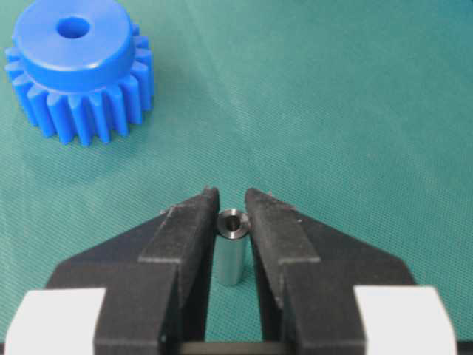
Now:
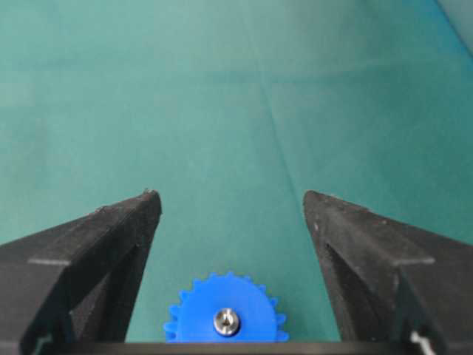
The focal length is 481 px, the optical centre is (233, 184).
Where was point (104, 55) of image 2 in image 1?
out of view
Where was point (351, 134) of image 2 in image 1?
out of view
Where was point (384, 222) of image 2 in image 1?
on the gripper
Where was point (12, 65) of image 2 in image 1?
out of view
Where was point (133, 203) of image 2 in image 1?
on the gripper
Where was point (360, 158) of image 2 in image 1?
out of view
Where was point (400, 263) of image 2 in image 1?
on the gripper
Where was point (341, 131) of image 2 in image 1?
out of view
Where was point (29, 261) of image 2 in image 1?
on the gripper
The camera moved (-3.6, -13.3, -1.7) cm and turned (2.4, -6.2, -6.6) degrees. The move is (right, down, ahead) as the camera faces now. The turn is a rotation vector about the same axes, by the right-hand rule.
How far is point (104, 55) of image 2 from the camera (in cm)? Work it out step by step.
In image 1: out of view, so can't triangulate
Depth by eye ~ 38.9 cm
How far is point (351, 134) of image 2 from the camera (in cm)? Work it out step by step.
In image 1: out of view, so can't triangulate
Depth by eye ~ 36.2 cm
